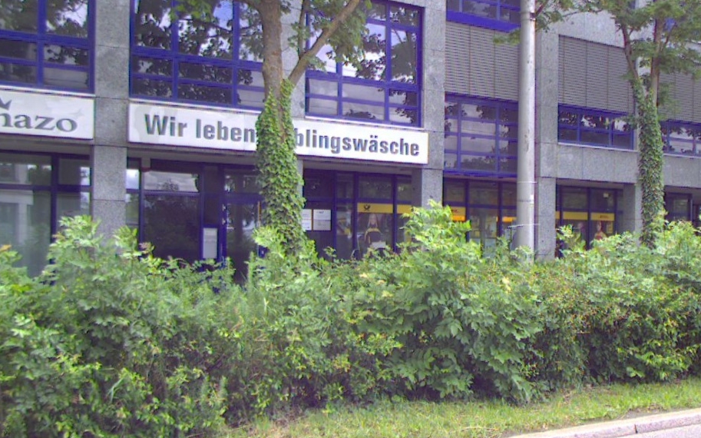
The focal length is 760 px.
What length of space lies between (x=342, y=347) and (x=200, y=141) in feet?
32.8

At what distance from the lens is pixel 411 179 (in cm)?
1816

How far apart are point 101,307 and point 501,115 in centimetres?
1639

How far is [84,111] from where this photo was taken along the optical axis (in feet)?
46.1

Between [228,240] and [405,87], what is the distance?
297 inches

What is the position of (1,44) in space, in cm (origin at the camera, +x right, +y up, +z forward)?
(-621, 297, 1366)

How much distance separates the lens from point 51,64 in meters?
14.1

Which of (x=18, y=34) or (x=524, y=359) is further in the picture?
(x=18, y=34)

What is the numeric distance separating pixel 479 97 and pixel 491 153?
143cm

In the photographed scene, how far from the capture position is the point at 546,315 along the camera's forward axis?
6796mm

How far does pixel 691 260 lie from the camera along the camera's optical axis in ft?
26.7

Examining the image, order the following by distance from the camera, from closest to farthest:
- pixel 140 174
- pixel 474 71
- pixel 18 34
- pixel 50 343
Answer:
pixel 50 343 < pixel 18 34 < pixel 140 174 < pixel 474 71

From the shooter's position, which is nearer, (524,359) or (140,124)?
(524,359)

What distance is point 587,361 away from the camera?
7.76m

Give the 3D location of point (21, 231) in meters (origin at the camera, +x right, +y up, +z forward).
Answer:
(-7.10, -0.26, 16.48)

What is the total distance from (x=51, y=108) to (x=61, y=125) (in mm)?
323

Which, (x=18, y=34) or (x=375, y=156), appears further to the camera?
(x=375, y=156)

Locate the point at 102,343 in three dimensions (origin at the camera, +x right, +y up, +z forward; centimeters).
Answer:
(-166, -80, 509)

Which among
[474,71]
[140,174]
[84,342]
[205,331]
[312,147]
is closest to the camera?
[84,342]

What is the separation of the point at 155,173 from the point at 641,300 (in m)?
12.7

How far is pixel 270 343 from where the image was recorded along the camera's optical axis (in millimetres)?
6018

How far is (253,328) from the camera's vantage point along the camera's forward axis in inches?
224

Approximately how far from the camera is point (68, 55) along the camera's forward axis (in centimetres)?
1432
